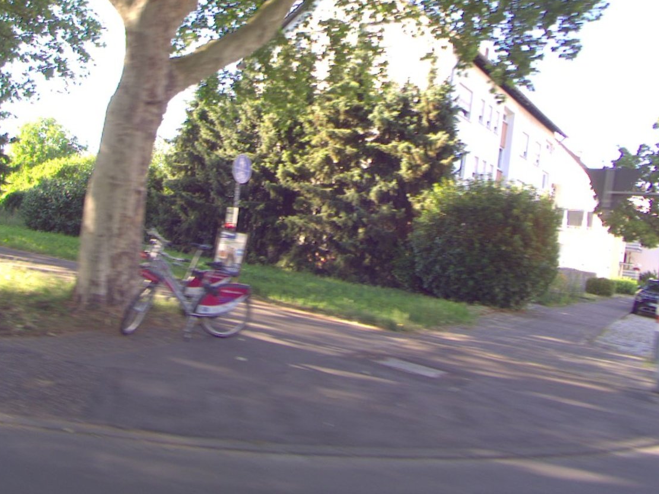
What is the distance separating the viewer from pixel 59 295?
7.24m

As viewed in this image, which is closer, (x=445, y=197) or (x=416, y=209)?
(x=445, y=197)

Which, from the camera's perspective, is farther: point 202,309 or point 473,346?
point 473,346

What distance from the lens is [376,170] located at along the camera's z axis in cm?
2180

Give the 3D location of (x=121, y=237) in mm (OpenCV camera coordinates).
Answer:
(-2662, -118, 7286)

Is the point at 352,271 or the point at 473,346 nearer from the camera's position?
the point at 473,346

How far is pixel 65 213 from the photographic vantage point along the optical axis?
1122 inches

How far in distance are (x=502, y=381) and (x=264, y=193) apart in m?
18.6

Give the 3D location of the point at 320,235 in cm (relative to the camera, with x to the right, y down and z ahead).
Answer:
(-36, -42, 2159)

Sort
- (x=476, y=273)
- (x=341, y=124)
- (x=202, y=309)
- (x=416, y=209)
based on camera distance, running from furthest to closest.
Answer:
(x=341, y=124) > (x=416, y=209) > (x=476, y=273) > (x=202, y=309)

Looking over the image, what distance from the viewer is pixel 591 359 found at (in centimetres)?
1099

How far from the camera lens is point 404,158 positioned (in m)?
21.6

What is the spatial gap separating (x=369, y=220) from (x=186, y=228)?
9.10m

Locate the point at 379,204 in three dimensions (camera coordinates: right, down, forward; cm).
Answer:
(176, -148, 2147)

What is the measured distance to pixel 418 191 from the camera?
21.1 m

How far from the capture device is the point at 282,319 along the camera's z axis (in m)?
9.73

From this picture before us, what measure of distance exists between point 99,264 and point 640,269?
213 feet

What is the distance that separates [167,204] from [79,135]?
5348cm

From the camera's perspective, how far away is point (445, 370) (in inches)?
310

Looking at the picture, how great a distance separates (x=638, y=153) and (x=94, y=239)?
105ft

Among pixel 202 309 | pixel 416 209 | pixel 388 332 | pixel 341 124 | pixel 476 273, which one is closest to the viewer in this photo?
pixel 202 309

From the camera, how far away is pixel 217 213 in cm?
2500

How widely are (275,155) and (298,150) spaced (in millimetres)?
984
